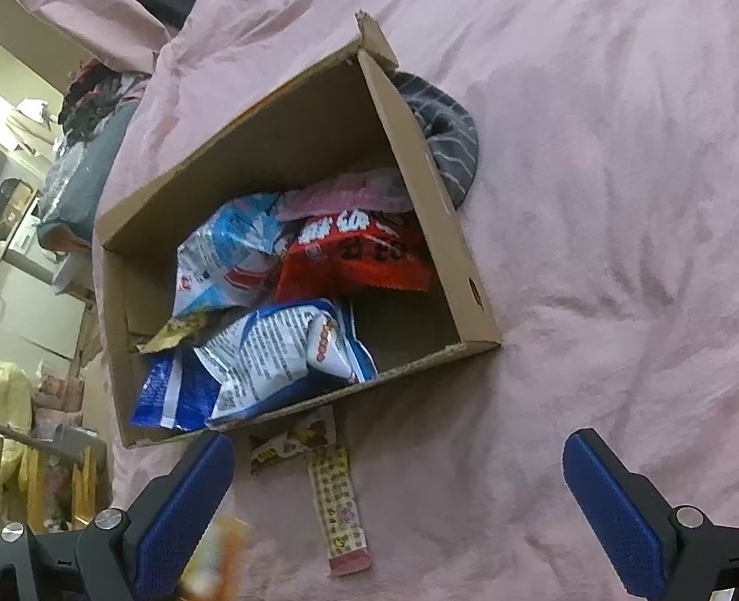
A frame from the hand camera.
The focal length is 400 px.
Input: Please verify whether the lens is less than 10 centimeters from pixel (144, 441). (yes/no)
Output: no
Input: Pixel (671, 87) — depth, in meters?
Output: roughly 0.210 meters
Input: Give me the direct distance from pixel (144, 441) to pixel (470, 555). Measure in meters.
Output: roughly 0.241 meters
